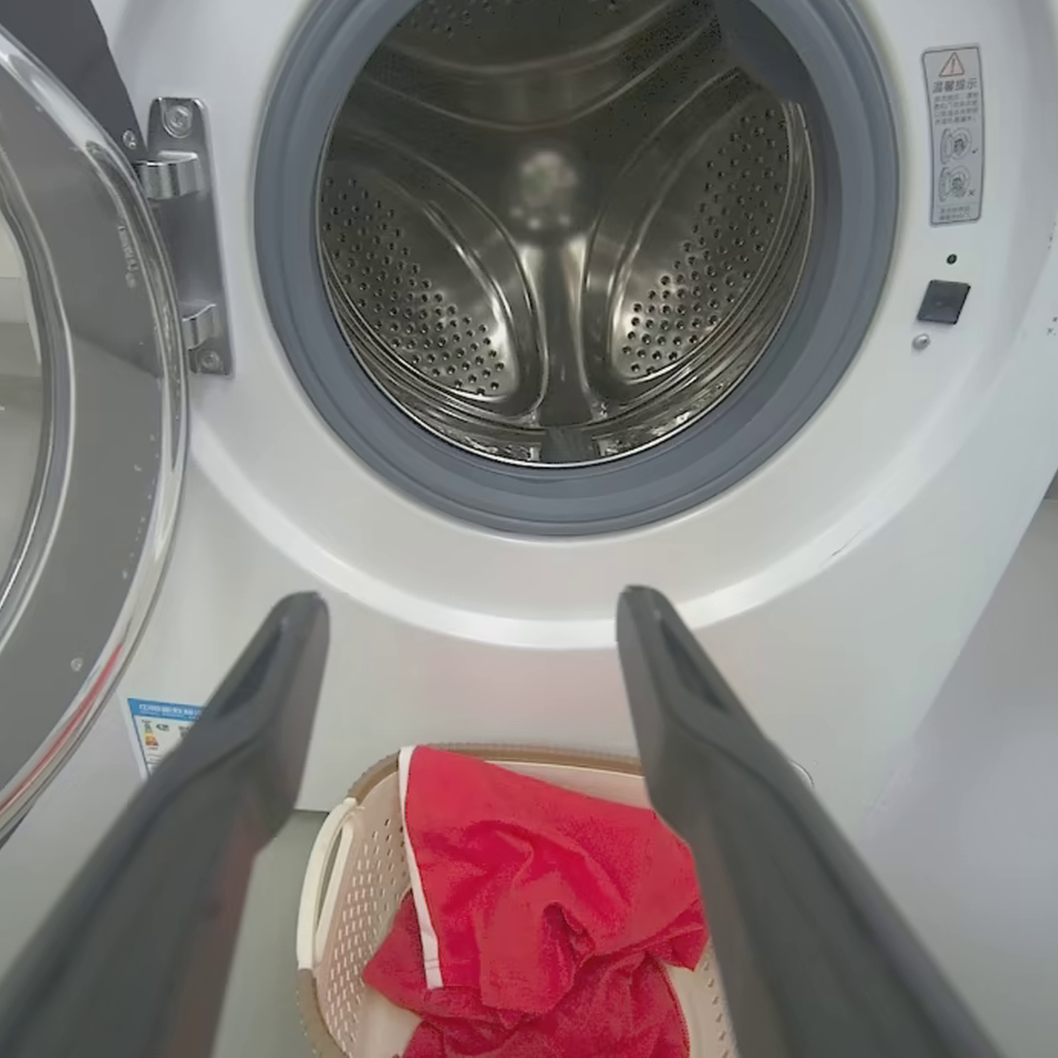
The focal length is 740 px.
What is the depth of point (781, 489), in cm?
46.1
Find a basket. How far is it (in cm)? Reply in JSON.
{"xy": [357, 930], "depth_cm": 51.2}
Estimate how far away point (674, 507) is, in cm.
47.5
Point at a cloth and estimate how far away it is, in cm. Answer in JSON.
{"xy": [548, 917], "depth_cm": 48.5}
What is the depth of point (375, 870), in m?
0.53
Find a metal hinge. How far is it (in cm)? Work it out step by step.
Pixel: (173, 152)
Opposite edges: (164, 99), (203, 372)
Size in pixels = √((203 - 164)² + (372 - 99)²) = 276 px
True size ≈ 14.4 cm
Distance = focal length · true size / size in pixels = 740 · 14.4 / 276 = 38.6 cm
